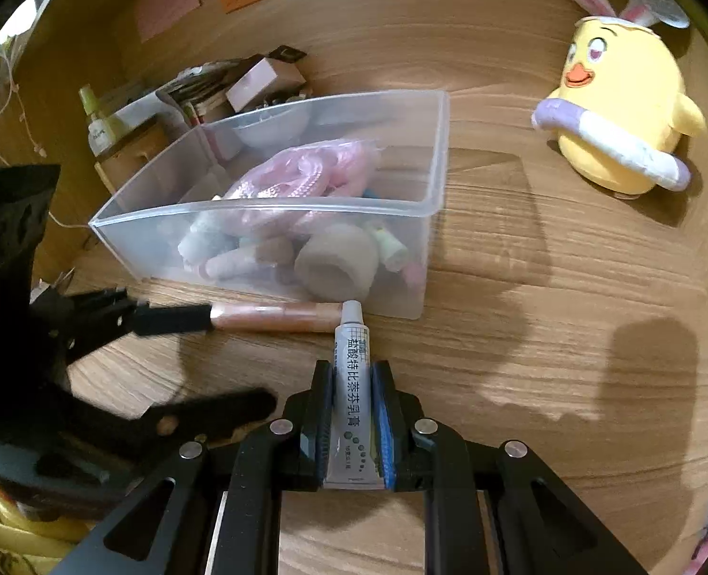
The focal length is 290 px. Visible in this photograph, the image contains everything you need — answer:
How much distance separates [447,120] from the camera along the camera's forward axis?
14.2 cm

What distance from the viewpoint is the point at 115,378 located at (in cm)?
16.0

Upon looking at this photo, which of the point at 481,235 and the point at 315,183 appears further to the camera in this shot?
the point at 481,235

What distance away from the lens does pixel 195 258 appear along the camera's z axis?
0.17 m

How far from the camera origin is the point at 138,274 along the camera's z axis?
0.725 ft

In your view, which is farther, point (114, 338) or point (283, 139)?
point (283, 139)

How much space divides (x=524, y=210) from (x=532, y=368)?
127 mm

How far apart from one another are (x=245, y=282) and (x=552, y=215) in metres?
0.23

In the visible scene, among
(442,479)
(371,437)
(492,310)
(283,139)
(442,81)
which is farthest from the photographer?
(442,81)

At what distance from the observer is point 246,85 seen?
10.58 inches

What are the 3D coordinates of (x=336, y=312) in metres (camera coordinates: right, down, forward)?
(-0.009, 0.013, 0.148)

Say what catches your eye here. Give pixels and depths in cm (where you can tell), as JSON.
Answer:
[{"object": "yellow chick plush", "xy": [625, 111]}, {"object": "yellow-green bottle", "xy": [100, 121]}, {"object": "clear plastic bin", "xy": [438, 140]}, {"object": "pink tube", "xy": [278, 318], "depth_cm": 15.2}, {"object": "white ointment tube", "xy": [352, 401], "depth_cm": 10.8}]

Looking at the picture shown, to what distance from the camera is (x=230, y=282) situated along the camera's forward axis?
180 mm

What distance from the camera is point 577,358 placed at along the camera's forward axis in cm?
11.6

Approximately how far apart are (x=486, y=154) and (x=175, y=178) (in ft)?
1.03

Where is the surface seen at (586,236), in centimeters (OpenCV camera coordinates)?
(17.1, -3.9, 16.4)

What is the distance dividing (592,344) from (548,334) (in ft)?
0.09

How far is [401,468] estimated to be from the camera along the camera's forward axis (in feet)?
0.22
